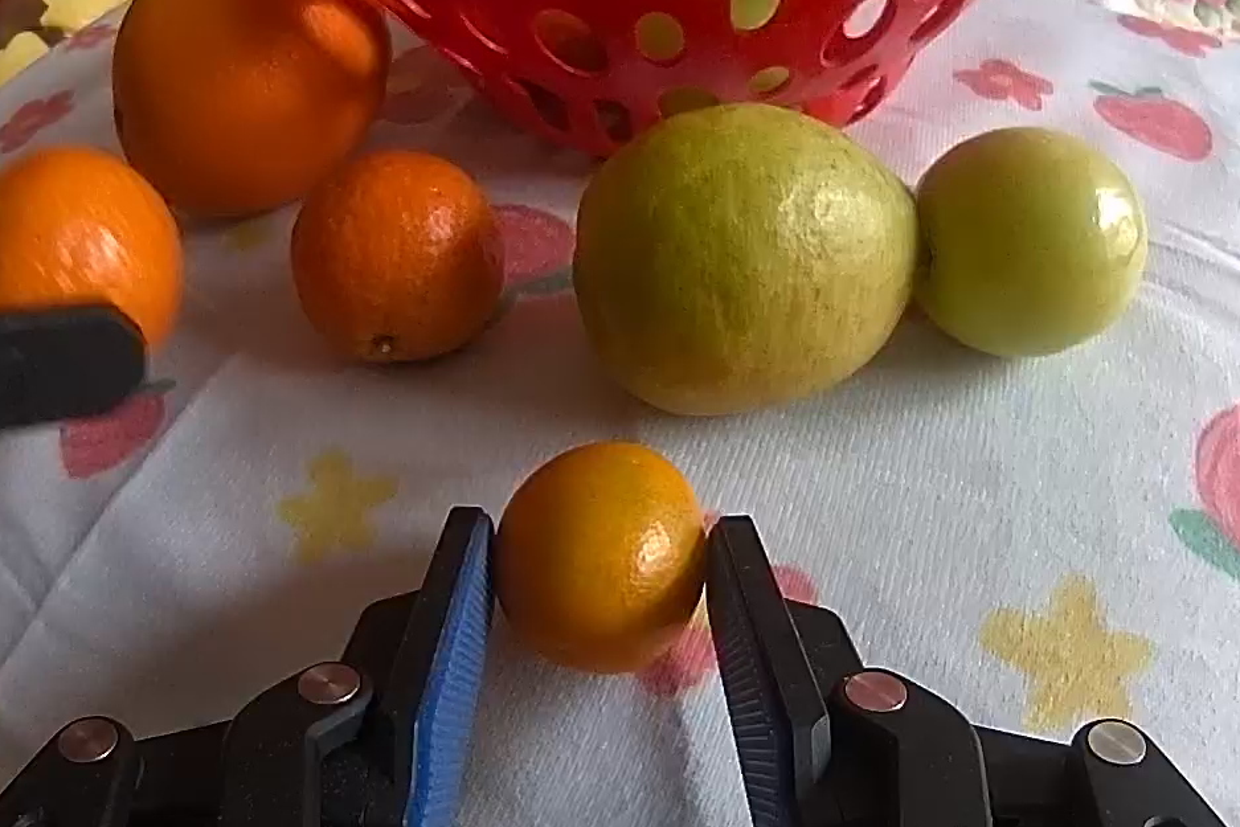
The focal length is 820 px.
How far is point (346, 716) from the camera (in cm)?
7.4
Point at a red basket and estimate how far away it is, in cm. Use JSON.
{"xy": [687, 1], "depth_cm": 14.9}
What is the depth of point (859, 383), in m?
0.165
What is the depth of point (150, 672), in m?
0.126
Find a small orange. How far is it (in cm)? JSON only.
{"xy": [601, 557], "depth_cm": 10.7}
